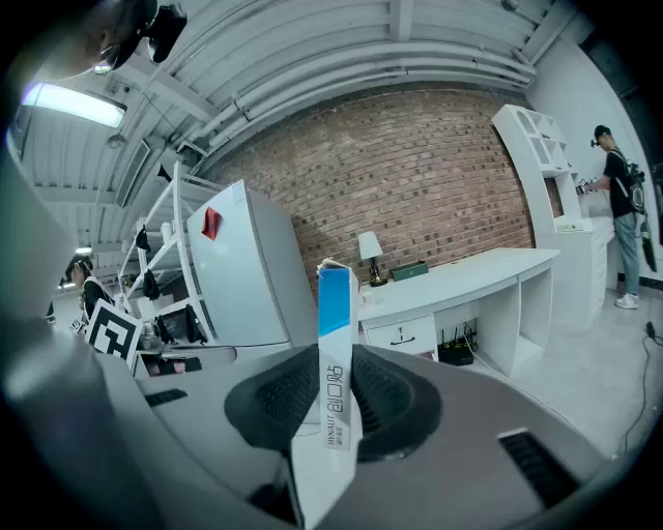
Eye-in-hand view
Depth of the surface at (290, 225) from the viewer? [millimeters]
The depth is 1237 mm.

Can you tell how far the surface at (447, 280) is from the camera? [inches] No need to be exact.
31 in, roughly.

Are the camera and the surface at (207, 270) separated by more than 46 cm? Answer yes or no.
Yes.

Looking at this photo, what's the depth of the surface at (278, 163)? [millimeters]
Depth: 1343 mm.

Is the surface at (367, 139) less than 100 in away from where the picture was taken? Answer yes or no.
Yes.

